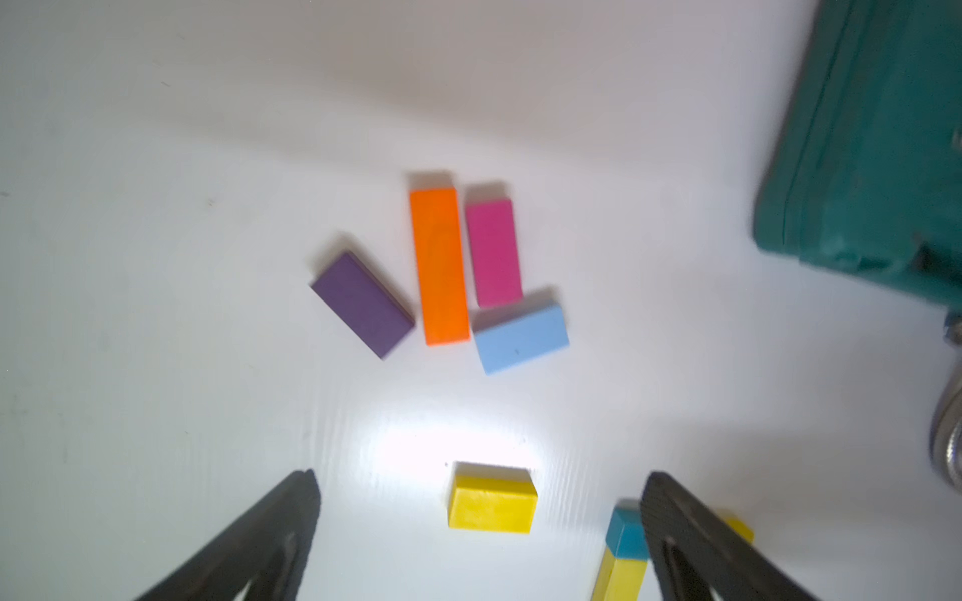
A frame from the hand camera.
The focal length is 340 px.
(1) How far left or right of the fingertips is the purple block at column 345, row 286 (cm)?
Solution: left 7.9 centimeters
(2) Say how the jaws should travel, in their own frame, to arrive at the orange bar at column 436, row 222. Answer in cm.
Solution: left 2.6 centimeters, then up 3.7 centimeters, then forward 13.3 centimeters
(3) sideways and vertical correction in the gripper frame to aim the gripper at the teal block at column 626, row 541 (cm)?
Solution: right 11.1 centimeters, then down 18.2 centimeters
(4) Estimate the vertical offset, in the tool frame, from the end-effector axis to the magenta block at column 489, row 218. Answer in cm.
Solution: up 3.8 centimeters
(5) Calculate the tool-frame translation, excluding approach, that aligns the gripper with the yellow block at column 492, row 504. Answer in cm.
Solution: right 0.9 centimeters, then down 13.7 centimeters
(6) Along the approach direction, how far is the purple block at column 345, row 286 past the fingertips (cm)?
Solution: 11.7 centimeters
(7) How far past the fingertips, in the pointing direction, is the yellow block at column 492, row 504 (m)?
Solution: 0.086 meters
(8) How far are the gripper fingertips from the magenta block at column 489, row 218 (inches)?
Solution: 5.6 inches
